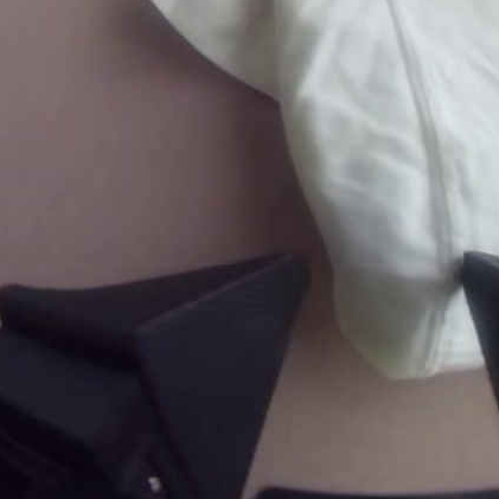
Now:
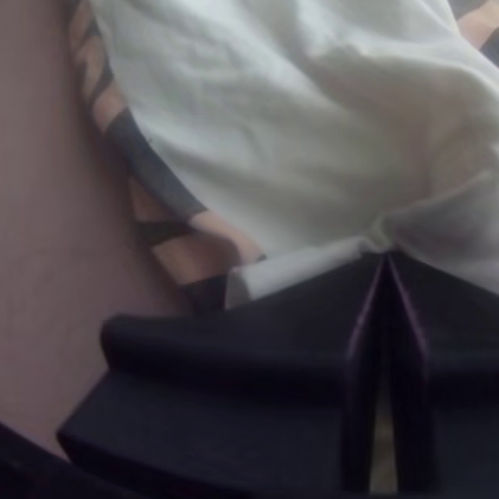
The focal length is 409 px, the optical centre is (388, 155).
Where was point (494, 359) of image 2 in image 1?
on the gripper
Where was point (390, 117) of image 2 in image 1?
out of view
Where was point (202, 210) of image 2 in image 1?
out of view
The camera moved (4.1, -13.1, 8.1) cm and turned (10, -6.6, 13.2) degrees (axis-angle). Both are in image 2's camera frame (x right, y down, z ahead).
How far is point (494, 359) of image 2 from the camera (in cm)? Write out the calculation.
In image 1: it moves with the camera, so can't triangulate
Depth ≈ 3.7 cm
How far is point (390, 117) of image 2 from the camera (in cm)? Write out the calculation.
In image 1: out of view, so can't triangulate
Depth ≈ 12.1 cm
